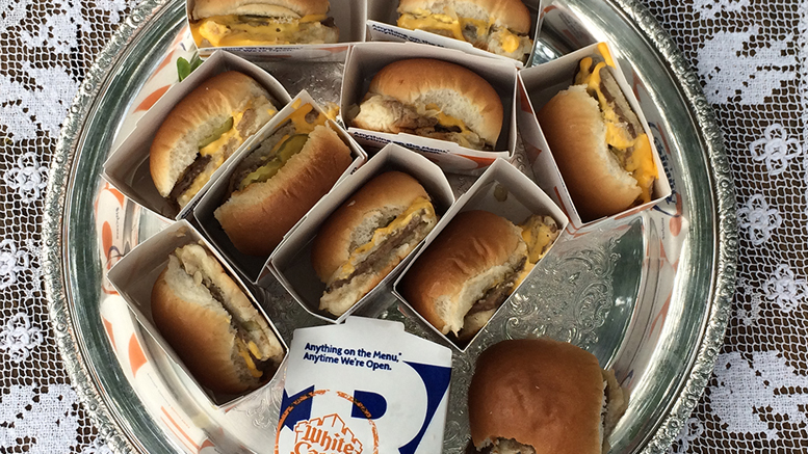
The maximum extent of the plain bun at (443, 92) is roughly 0.06 m.
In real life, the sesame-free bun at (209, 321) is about 0.07 m long.
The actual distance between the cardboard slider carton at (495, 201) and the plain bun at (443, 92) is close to 0.06 m.
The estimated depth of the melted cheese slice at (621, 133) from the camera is 0.31 m.
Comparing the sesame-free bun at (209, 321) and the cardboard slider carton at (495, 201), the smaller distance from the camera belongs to the sesame-free bun.
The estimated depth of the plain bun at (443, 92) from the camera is 0.31 m.
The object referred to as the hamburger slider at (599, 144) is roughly 0.07 m long.
